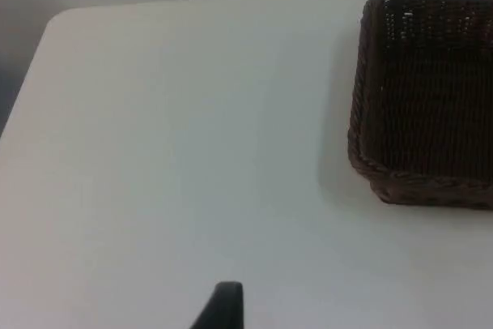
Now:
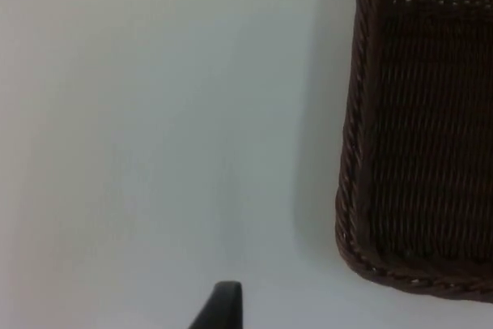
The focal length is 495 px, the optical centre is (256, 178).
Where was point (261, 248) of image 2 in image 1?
[289, 194]
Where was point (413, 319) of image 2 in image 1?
[422, 244]
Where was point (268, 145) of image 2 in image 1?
[296, 128]
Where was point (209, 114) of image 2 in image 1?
[250, 110]
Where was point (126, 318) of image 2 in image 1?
[176, 240]
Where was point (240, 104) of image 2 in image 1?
[275, 104]
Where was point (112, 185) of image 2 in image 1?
[171, 153]
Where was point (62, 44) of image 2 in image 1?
[143, 72]
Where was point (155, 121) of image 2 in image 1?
[208, 115]
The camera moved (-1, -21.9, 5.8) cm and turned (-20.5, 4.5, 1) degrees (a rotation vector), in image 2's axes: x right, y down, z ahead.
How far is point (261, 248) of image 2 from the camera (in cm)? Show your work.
Match in image 1: (289, 194)
Lens distortion: small
Corrected for the turn = (289, 194) rotated by (20.5, -4.5, -1) degrees = (249, 11)
Parallax in y = 11 - 248 = -237 px
Pixels from centre = 11 - 178 = -167 px
Depth = (focal length · move down - pixels from centre · move ahead) / parallax = (495 · (-21.9) - (-167) · 5.8) / (-237) = (-10840.5 - (-968.6)) / (-237) = -9871.9 / (-237) = 41.7 cm
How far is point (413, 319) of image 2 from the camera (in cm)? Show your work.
Match in image 1: (422, 244)
Lens distortion: small
Corrected for the turn = (422, 244) rotated by (20.5, -4.5, -1) degrees = (381, 62)
Parallax in y = 62 - 319 = -257 px
Pixels from centre = 62 - 178 = -116 px
Depth = (focal length · move down - pixels from centre · move ahead) / parallax = (495 · (-21.9) - (-116) · 5.8) / (-257) = (-10840.5 - (-672.8)) / (-257) = -10167.7 / (-257) = 39.6 cm
